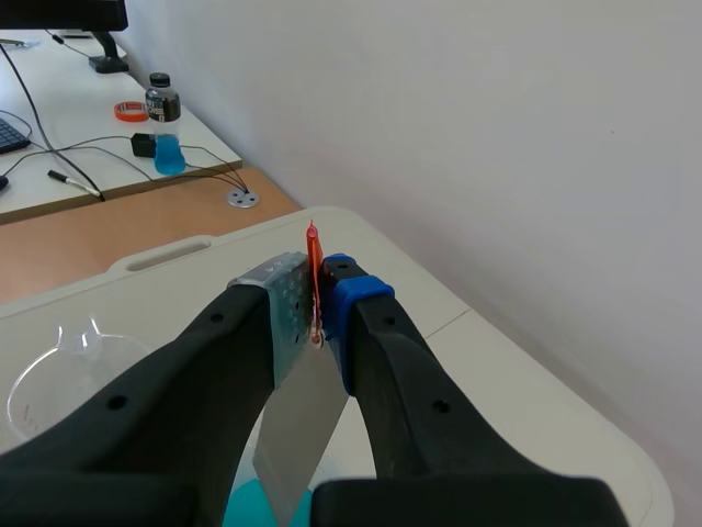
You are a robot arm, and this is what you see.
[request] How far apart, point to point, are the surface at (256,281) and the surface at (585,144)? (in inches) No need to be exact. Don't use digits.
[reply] Twenty inches.
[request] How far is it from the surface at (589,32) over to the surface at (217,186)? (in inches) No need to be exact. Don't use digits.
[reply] Thirty-two inches.
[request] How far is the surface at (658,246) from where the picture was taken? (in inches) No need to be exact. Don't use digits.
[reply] Nineteen inches.
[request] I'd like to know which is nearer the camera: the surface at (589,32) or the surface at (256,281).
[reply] The surface at (256,281).
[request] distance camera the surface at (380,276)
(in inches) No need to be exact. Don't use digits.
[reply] Twenty-two inches.
